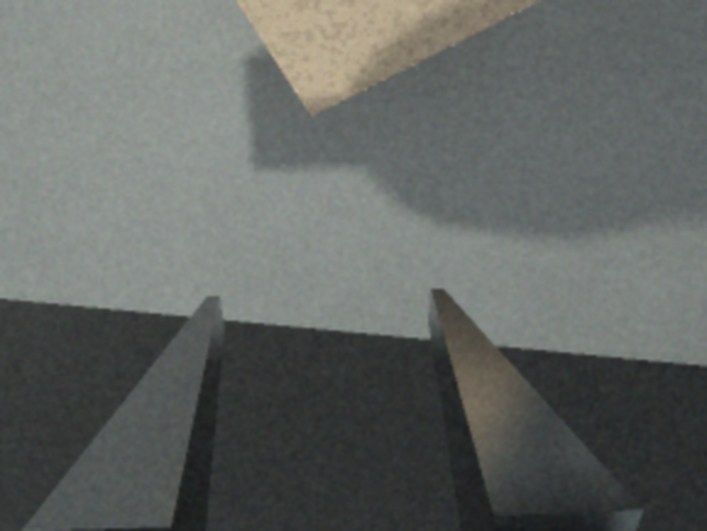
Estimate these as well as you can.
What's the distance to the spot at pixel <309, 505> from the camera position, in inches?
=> 15.3
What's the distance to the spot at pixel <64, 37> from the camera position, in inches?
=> 8.6
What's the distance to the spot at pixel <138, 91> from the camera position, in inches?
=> 9.2
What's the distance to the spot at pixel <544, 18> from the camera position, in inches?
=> 8.9
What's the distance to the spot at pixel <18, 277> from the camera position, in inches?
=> 11.0
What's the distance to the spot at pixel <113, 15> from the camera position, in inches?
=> 8.5
